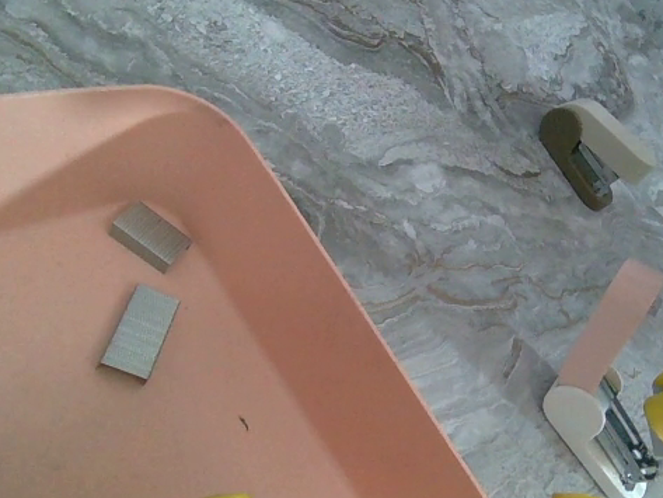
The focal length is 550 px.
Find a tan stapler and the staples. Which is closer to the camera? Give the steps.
Tan stapler: pixel (596, 152), depth: about 31.9 cm
Staples: pixel (139, 333), depth: about 14.9 cm
Depths: 14.9 < 31.9
Closer to the camera: staples
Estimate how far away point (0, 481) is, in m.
0.123
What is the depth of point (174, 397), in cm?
15.2
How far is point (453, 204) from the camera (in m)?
0.262
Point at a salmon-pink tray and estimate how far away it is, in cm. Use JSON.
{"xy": [346, 361], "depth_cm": 15.5}
